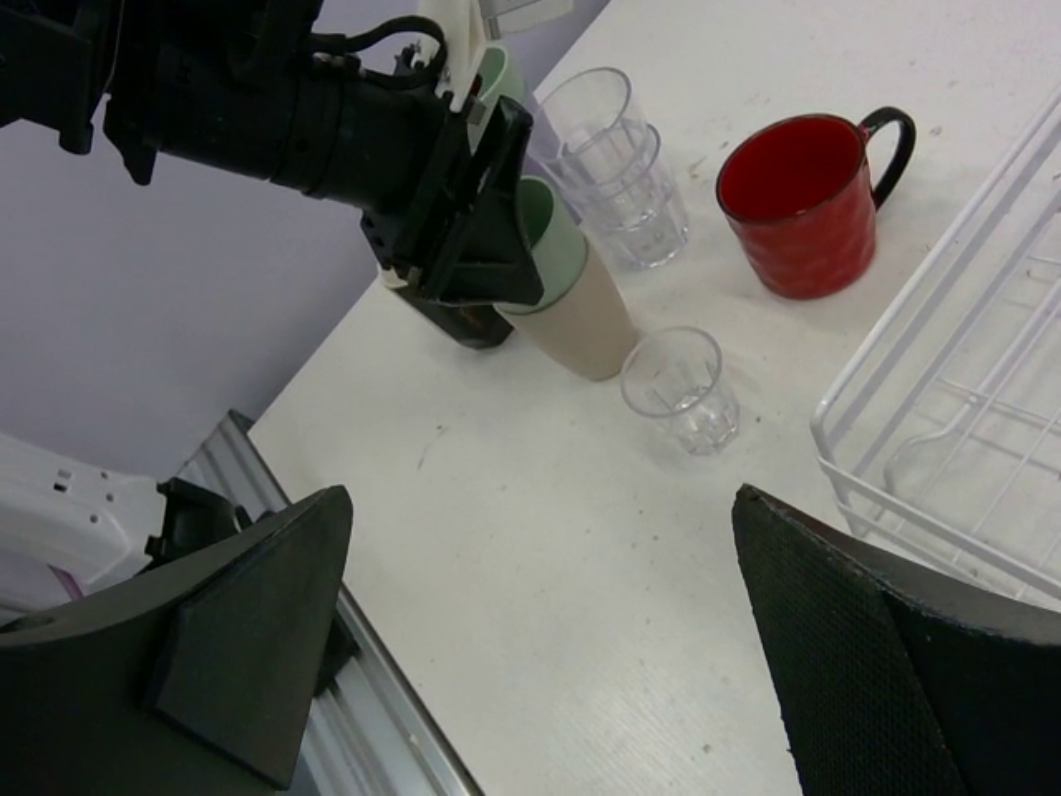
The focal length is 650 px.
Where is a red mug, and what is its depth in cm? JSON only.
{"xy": [819, 173], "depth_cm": 42.9}
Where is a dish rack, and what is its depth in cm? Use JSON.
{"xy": [937, 427], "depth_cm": 36.2}
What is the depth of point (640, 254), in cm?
52.0
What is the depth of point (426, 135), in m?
0.278
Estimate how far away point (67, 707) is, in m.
0.062
